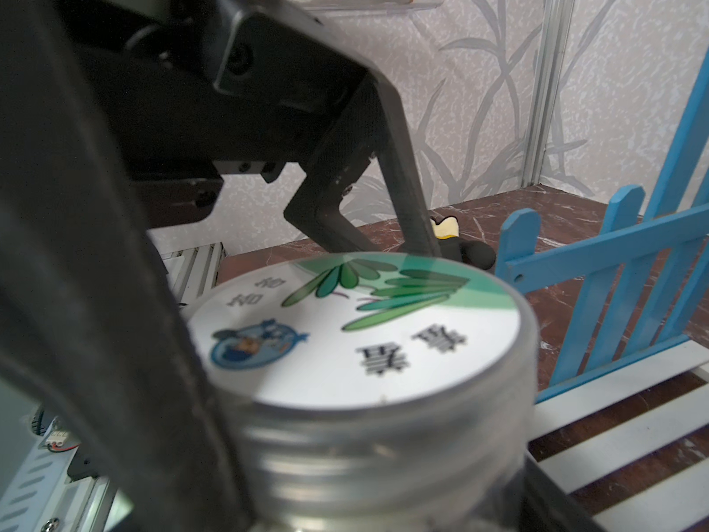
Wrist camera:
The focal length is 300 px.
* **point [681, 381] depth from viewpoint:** 0.242m.
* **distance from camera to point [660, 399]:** 0.231m.
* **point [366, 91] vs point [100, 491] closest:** Point [366, 91].
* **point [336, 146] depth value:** 0.115m.
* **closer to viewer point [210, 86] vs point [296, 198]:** Point [210, 86].
